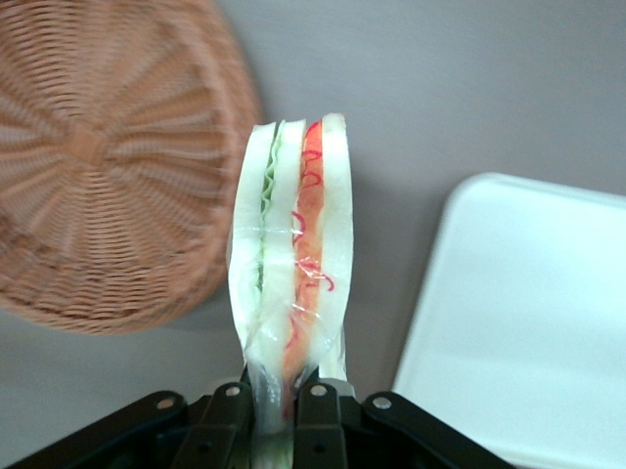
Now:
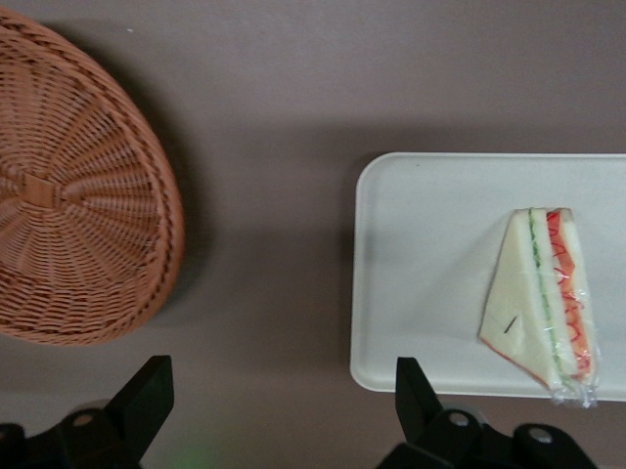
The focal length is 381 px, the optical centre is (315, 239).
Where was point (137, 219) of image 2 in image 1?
[192, 198]
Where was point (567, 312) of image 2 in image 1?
out of view
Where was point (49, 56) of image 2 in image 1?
out of view
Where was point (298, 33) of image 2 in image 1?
[428, 30]
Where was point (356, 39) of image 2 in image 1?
[487, 49]
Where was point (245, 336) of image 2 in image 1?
hidden
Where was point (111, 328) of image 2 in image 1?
[129, 319]
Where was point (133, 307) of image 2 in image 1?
[162, 298]
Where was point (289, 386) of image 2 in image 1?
hidden
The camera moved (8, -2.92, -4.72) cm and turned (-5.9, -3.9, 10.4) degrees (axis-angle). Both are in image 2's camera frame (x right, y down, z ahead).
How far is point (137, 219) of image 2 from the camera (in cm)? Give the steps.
In image 1: (192, 198)
Lens distortion: small
Without the rotation = (192, 198) rotated by (5.9, 3.9, -10.4) degrees = (210, 180)
Shift in x = 210 - 137 = 73 px
Pixels from centre = 210 - 315 = -105 px
Depth = (focal length * move right - pixels from centre * move ahead) / shift = (381 * 8 - (-105) * (-4.72)) / 73 = (3048 - 495.6) / 73 = 2552.4 / 73 = 35.0 cm
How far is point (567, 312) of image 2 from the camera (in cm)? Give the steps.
In image 1: out of view, so can't triangulate
Depth ~ 29.8 cm
